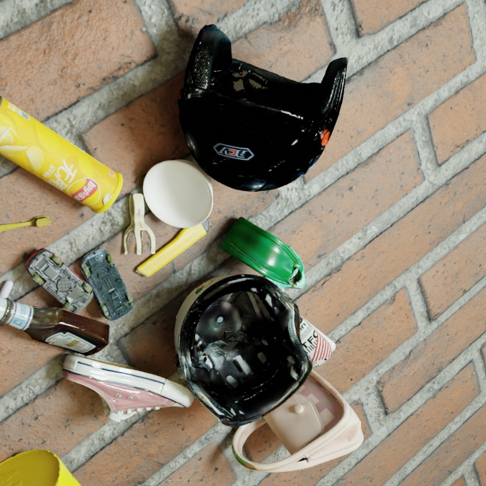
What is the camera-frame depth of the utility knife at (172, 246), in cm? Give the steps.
Edges: (138, 273), (208, 219)
True size parallel to the image plane ~ 15.1 cm
Size in the image = sqrt((208 - 138)**2 + (273 - 219)**2) = 88 px
Focal length ~ 620 px
Depth = focal length * true size / size in the image = 620 * 15.1 / 88 = 106.4 cm
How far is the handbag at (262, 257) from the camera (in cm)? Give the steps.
Edges: (227, 232), (305, 282)
True size parallel to the image plane ~ 16.2 cm
Size in the image = sqrt((305 - 227)**2 + (282 - 232)**2) = 93 px
Depth = focal length * true size / size in the image = 620 * 16.2 / 93 = 108.0 cm
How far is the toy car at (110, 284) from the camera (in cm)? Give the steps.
Edges: (90, 251), (122, 316)
True size parallel to the image plane ~ 11.8 cm
Size in the image = sqrt((122 - 90)**2 + (316 - 251)**2) = 72 px
Depth = focal length * true size / size in the image = 620 * 11.8 / 72 = 101.6 cm
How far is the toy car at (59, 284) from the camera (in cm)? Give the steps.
Edges: (30, 255), (87, 305)
True size parallel to the image plane ~ 11.7 cm
Size in the image = sqrt((87 - 30)**2 + (305 - 255)**2) = 76 px
Depth = focal length * true size / size in the image = 620 * 11.7 / 76 = 95.4 cm
